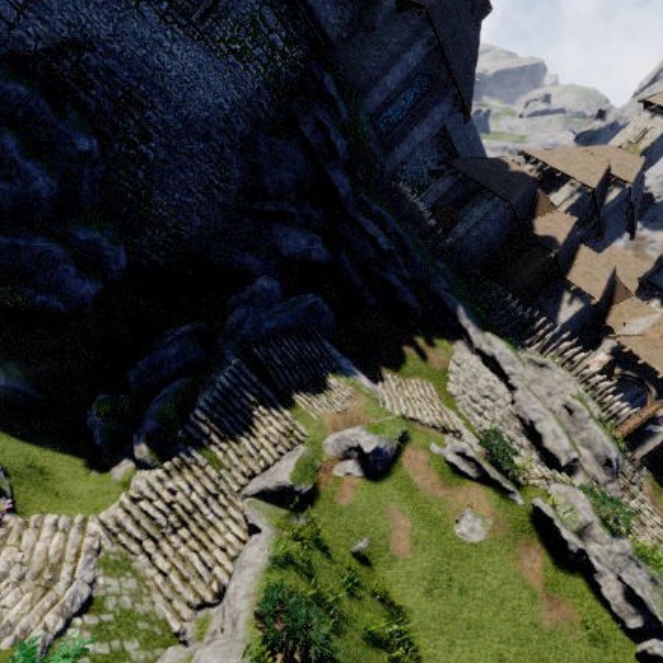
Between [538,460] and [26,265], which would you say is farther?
[538,460]

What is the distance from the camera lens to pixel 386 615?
521 inches

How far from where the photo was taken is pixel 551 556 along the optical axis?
16.3m

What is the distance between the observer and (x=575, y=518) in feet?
52.1

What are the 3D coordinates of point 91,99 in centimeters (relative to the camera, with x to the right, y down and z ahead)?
(-975, -928, 2000)

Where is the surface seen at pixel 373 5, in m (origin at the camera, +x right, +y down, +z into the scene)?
(1.80, -14.64, 23.41)

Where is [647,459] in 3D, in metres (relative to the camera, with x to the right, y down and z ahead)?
(18.57, 7.70, 28.96)

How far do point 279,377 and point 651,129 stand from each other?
4097 cm

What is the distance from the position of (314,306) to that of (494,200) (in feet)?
54.4

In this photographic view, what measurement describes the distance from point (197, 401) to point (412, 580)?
9272 millimetres

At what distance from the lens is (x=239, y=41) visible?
22.0 metres

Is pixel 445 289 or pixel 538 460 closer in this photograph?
pixel 538 460

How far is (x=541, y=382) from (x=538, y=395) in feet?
2.38

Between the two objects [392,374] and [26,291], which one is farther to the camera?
[392,374]

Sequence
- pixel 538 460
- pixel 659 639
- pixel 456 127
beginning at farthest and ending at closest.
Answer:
1. pixel 456 127
2. pixel 538 460
3. pixel 659 639

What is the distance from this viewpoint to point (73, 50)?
19150 millimetres

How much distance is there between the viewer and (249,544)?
502 inches

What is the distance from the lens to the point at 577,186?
37.2 meters

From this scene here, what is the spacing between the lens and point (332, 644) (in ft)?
32.5

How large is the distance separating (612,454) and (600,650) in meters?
10.2

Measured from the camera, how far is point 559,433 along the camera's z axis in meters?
22.8

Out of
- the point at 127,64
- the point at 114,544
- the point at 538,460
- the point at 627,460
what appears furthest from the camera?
the point at 627,460

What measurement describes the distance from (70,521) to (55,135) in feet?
46.5
